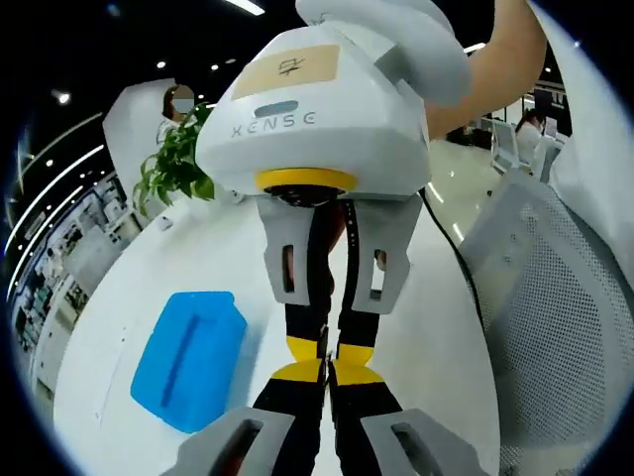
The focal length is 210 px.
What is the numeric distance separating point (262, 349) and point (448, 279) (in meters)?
0.248

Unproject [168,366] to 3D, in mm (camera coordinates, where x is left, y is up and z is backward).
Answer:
(215, -147, -189)

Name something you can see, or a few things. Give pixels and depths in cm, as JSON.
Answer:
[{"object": "container", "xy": [189, 358], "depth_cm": 20.9}]

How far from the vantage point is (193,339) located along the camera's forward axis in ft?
0.762

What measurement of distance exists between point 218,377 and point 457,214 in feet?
7.224

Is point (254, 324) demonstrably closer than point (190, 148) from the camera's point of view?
Yes

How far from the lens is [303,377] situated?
0.270 ft

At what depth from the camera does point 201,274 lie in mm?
348

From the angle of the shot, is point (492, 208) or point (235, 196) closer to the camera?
point (492, 208)

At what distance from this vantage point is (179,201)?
86.4cm

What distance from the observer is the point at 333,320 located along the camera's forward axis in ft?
0.765

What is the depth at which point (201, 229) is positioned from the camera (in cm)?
50.5

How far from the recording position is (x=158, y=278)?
14.71 inches

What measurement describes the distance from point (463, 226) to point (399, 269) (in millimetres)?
1984

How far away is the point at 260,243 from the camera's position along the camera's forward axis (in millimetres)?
384

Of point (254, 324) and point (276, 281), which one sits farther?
point (254, 324)

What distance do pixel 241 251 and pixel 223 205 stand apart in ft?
0.977

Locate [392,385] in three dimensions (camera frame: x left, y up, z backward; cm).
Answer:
(-6.0, -12.1, -16.3)
